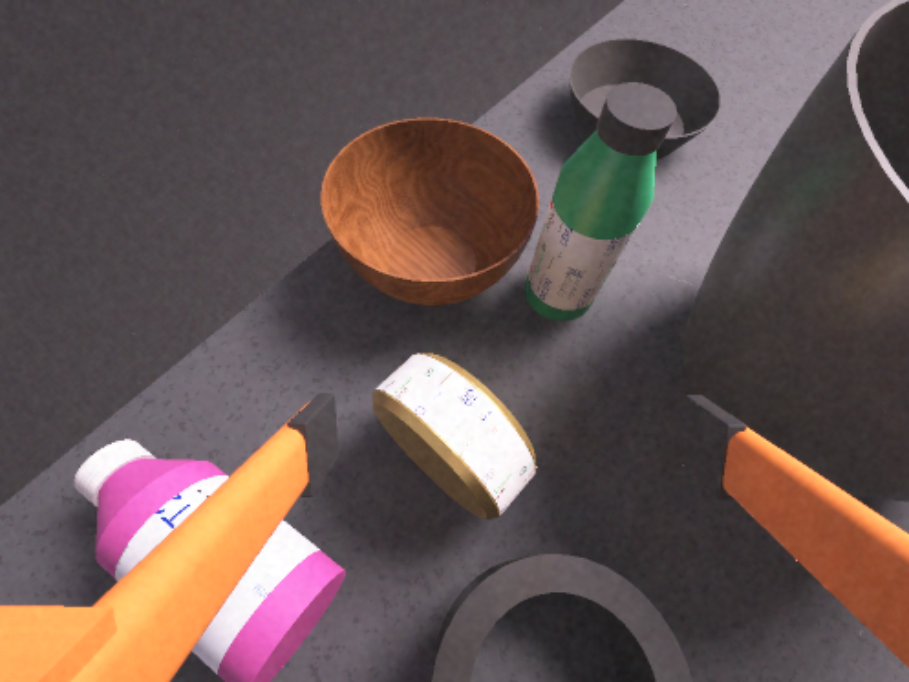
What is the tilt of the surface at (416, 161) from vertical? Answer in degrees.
20

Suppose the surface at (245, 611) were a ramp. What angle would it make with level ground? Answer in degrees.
1

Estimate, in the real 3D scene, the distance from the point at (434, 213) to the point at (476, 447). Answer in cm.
20.4

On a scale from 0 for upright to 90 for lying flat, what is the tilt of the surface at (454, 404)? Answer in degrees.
88

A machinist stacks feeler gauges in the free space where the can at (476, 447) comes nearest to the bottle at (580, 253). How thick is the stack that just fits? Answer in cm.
9.5

